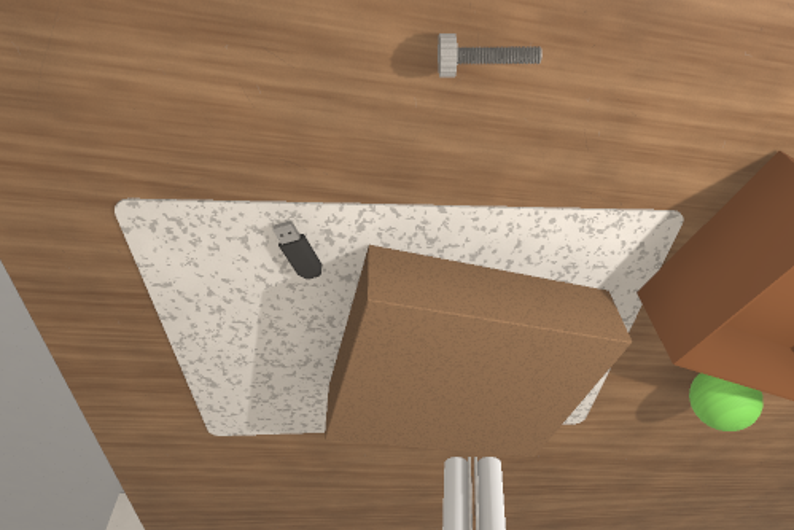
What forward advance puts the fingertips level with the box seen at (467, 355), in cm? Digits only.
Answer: 16.5
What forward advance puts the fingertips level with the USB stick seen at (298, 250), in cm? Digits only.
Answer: 19.0
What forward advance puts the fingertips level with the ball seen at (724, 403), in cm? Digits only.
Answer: 20.7
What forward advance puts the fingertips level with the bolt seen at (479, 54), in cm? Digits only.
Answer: 19.0
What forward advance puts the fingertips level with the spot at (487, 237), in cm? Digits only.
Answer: 21.3
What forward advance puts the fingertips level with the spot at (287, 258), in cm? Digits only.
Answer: 19.1
